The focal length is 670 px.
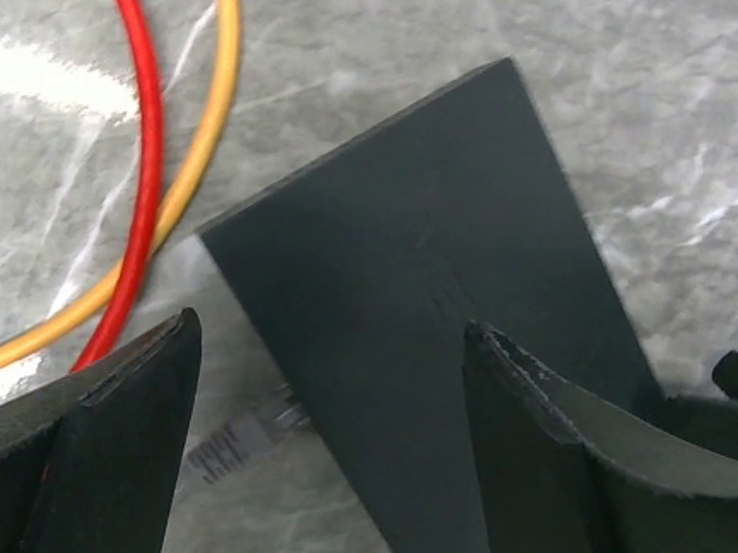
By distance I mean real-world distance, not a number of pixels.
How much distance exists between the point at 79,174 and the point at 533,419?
0.454ft

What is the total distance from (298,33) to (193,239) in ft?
0.218

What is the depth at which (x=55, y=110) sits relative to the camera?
17.3 centimetres

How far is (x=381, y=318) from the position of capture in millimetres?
182

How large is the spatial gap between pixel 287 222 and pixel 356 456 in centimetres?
6.7

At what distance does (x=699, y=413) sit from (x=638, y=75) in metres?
0.114

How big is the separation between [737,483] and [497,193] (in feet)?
0.428

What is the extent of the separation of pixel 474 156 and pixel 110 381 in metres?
0.117

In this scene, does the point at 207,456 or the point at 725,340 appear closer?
the point at 207,456

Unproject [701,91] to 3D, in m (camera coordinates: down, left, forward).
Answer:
(-0.066, -0.118, 0.236)

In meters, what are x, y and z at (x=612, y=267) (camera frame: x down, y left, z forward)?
(-0.003, -0.085, 0.234)

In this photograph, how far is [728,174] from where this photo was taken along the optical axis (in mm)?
245

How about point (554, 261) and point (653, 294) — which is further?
point (653, 294)

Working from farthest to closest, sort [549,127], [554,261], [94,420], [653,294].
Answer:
1. [653,294]
2. [549,127]
3. [554,261]
4. [94,420]

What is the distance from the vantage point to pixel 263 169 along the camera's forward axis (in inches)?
7.56

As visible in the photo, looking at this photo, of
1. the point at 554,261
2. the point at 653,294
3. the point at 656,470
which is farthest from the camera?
the point at 653,294

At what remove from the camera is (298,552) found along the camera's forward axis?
21.1 cm

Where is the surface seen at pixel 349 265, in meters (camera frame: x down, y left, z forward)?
(-0.003, 0.005, 0.177)

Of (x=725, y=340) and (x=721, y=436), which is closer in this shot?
(x=721, y=436)

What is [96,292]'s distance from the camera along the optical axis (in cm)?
17.9

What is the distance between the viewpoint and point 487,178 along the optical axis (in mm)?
186

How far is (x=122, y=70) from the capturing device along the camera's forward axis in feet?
0.579

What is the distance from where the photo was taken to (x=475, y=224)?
187mm
